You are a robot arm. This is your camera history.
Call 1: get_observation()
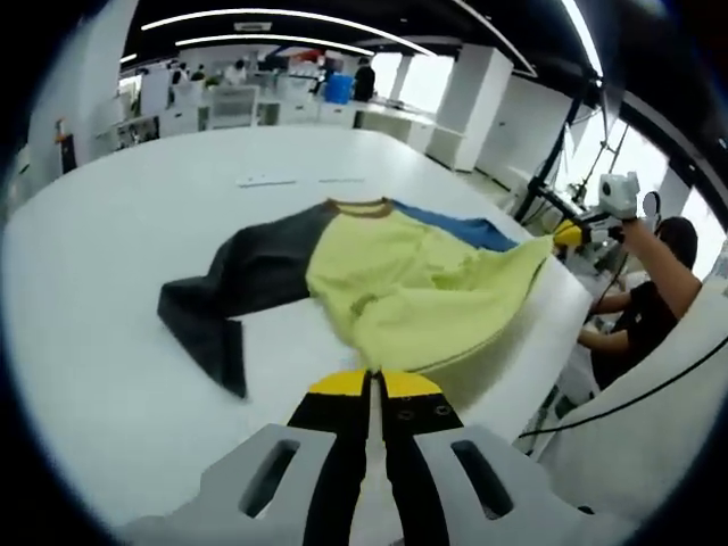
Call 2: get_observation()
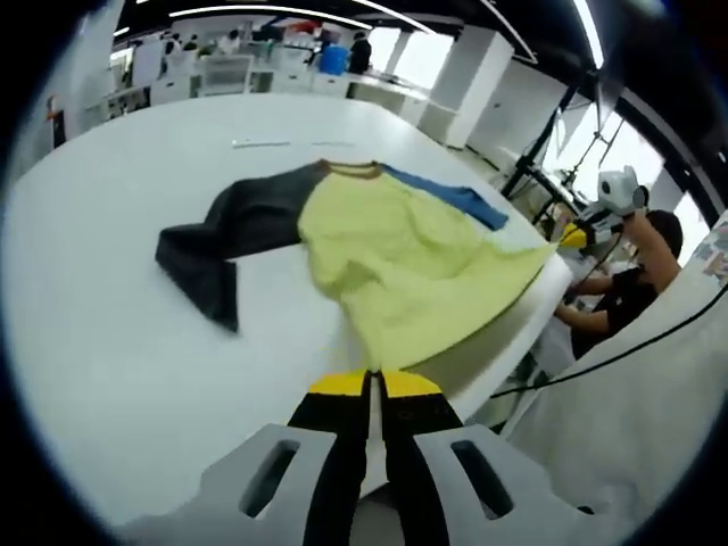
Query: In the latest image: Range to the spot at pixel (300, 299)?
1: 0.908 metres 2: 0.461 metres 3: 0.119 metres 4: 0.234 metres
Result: 4
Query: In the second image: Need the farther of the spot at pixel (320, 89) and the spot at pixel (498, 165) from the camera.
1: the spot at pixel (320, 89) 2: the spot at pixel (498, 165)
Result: 2
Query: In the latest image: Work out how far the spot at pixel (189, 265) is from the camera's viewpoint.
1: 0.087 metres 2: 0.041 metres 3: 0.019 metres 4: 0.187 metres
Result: 4
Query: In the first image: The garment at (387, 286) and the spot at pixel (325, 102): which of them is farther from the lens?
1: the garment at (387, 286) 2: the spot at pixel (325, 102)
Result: 2
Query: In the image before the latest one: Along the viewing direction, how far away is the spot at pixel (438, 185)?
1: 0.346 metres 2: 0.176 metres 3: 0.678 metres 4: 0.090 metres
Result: 3
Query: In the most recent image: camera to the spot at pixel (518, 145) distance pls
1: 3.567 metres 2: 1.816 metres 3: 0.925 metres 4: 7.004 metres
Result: 1
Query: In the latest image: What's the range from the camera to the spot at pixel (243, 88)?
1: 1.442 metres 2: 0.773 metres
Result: 1
